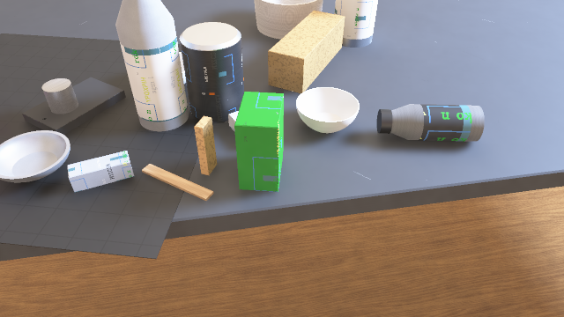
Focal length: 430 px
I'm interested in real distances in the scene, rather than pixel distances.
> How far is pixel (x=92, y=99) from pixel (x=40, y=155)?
115 mm.
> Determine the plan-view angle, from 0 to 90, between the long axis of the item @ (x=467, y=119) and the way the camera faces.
89 deg.
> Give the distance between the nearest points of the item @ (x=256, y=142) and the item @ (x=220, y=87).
68 mm.
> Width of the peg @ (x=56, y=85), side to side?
34 mm.
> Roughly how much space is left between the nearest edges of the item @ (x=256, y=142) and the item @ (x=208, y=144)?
33 mm.
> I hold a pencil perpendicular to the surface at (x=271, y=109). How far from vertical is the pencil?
0 deg.
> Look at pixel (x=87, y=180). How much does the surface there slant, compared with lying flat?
90 deg.
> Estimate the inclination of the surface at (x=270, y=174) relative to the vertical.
0 deg.
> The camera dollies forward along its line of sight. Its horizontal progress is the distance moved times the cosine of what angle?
40 deg.
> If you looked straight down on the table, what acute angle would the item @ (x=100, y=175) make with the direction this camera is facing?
65 deg.
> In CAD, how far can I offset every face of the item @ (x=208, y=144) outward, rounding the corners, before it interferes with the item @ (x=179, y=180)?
19 mm.
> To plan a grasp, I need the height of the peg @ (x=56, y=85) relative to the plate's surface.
33 mm.
